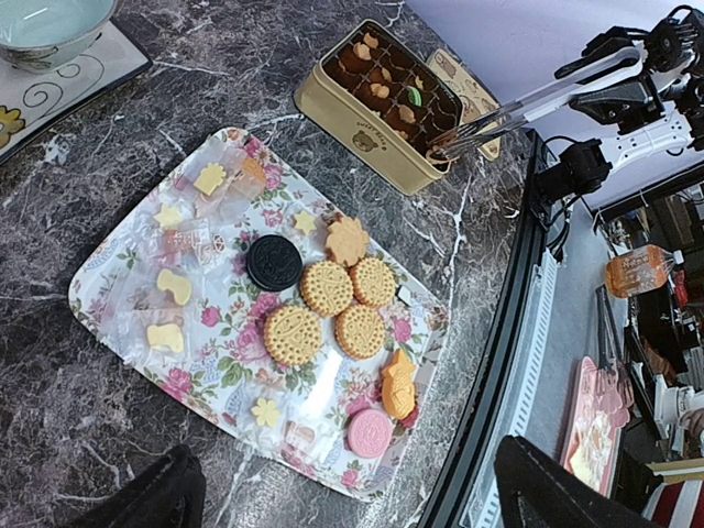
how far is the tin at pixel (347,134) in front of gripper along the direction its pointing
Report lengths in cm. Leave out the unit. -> 34.6
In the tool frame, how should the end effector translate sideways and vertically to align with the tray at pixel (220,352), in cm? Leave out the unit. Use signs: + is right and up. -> -9.2, -7.7
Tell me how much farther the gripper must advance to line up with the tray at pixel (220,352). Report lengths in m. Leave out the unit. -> 0.150
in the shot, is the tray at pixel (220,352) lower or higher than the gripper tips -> higher
